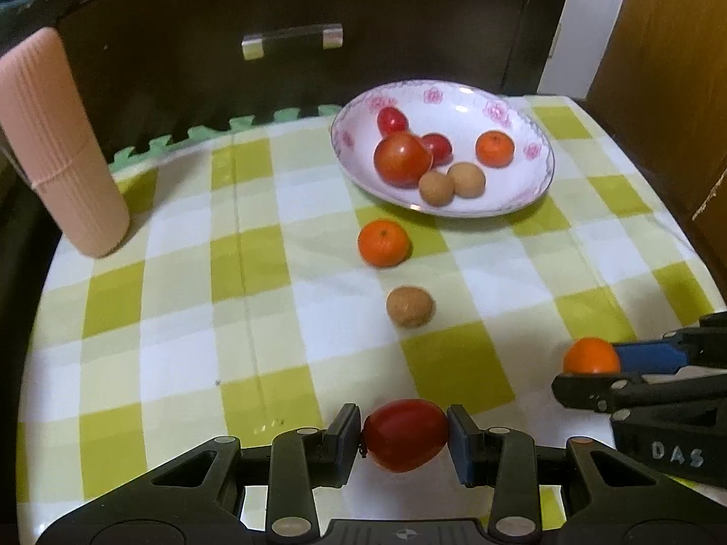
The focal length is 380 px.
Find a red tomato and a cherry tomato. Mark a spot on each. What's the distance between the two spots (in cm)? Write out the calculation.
Red tomato: pixel (405, 433), depth ~ 13.9 cm
Cherry tomato: pixel (436, 142), depth ~ 28.2 cm
Gap in the image plane ~ 19.1 cm
Depth gap = 28.2 - 13.9 = 14.3 cm
Total distance = sqrt(gap in the image plane**2 + depth gap**2) = sqrt(19.1**2 + 14.3**2) = 23.9 cm
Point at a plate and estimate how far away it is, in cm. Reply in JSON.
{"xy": [461, 113], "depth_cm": 32.7}
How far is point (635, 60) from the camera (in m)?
0.594
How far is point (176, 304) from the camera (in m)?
0.227
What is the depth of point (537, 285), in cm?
26.1
